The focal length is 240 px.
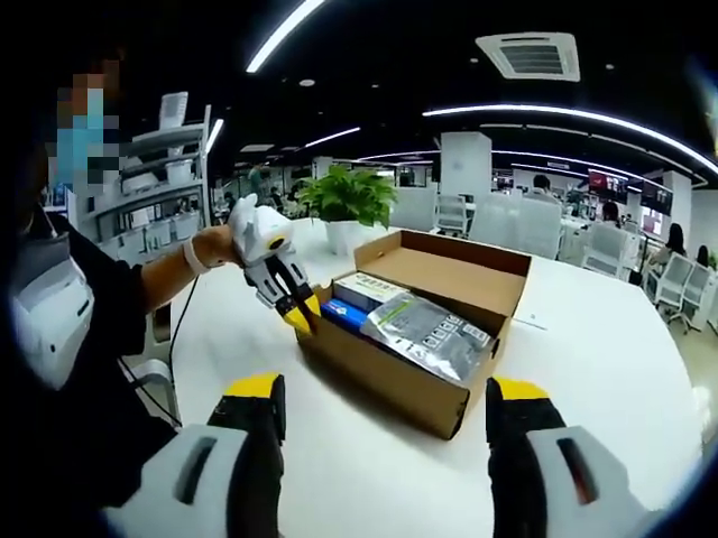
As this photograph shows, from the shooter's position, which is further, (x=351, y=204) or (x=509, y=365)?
(x=351, y=204)

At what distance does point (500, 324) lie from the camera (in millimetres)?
288

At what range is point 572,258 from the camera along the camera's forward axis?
83.33 inches

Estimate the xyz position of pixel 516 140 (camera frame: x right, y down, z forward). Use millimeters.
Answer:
(3256, -3105, 4188)

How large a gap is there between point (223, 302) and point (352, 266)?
0.42 metres

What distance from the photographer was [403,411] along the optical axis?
24.5 cm

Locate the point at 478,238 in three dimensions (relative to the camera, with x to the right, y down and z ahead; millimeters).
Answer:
(513, -179, 1117)

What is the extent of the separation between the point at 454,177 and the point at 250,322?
572.5 centimetres

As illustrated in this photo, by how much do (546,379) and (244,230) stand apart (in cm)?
47.3

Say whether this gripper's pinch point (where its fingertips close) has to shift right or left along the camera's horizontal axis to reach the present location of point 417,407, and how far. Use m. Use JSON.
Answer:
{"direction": "right", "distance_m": 0.032}

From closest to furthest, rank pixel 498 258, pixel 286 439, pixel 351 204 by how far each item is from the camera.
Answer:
pixel 286 439
pixel 498 258
pixel 351 204

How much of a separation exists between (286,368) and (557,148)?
6.26m

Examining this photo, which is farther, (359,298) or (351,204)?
(351,204)

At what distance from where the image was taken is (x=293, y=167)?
17.022ft

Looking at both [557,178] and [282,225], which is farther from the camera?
[557,178]

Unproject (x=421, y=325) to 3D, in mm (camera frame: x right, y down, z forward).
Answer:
(58, 68, 302)

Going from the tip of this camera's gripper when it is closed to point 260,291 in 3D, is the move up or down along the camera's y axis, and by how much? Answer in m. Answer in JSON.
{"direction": "up", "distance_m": 0.030}

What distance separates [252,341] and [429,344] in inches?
12.29

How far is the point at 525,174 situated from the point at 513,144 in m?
0.78

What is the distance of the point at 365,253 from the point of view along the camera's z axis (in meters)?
0.48

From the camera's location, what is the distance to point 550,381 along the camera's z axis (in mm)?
261

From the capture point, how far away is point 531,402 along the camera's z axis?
2.79 inches

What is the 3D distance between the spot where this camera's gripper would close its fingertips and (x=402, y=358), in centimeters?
14.2

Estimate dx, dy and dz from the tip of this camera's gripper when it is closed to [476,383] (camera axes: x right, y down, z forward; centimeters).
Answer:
(8.5, 5.3, 7.2)

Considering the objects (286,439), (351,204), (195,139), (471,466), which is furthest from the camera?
(195,139)

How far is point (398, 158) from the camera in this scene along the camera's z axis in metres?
5.14

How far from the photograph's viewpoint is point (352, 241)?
0.85m
